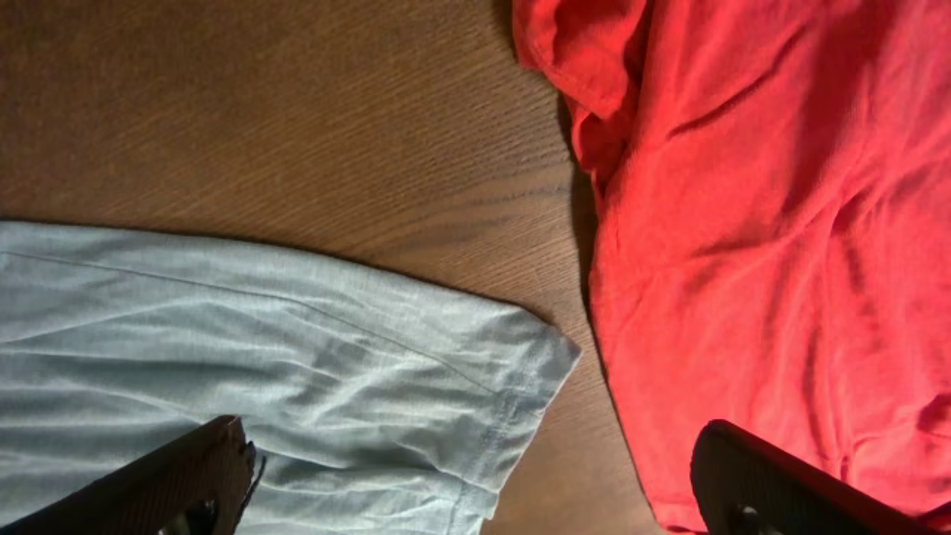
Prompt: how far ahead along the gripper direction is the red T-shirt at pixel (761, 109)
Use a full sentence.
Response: In the gripper's forward direction, the gap from the tips to the red T-shirt measures 0.147 m.

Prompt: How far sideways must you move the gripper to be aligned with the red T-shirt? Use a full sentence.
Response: The off-center distance of the red T-shirt from the gripper centerline is 0.125 m to the right.

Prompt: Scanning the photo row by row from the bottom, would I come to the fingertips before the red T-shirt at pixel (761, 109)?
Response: Yes.

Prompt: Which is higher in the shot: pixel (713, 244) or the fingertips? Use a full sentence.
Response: In the shot, pixel (713, 244) appears higher than the fingertips.

